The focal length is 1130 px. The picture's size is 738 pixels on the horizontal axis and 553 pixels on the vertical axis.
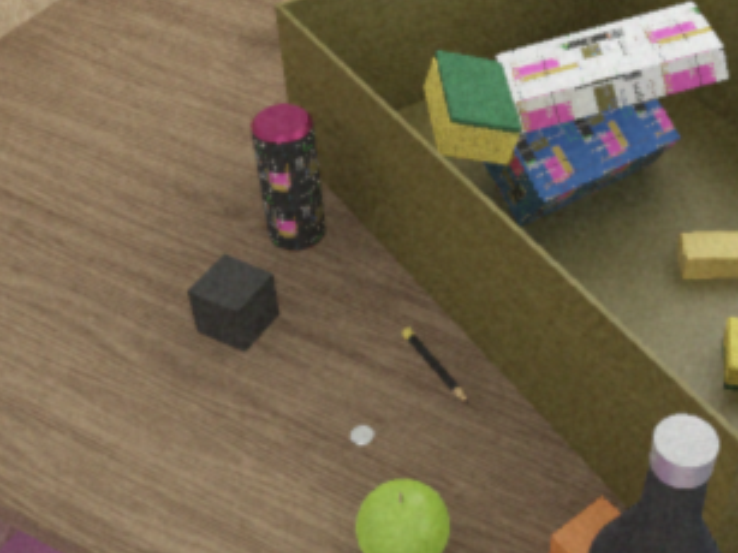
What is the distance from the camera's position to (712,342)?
3.095ft

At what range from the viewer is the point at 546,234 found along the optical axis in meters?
1.051

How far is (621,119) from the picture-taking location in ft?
3.433

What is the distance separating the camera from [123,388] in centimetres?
95.5

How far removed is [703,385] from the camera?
0.911m

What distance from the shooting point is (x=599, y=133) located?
1.036 m

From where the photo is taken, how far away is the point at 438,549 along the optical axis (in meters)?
0.788

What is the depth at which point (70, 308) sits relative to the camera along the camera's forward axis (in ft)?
3.357

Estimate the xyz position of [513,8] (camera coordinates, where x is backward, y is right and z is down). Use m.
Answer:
(-1.197, 0.154, -0.286)

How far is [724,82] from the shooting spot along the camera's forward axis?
3.720 ft
